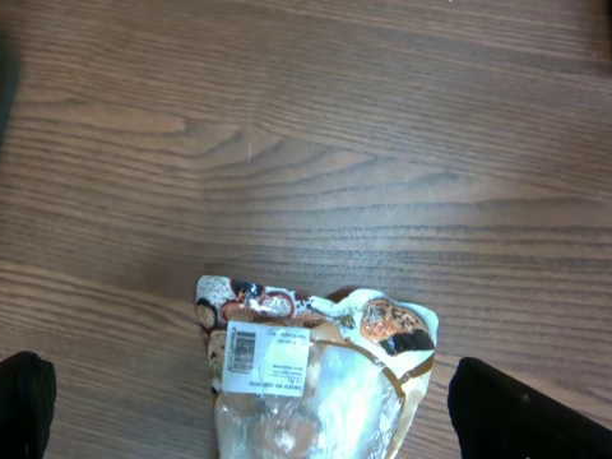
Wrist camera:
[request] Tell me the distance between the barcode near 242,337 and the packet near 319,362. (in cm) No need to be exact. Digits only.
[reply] 5
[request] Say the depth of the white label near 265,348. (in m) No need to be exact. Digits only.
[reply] 0.24
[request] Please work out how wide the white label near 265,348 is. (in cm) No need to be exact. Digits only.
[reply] 5
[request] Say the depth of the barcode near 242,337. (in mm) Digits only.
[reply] 245
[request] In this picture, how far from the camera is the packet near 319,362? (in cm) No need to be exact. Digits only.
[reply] 25
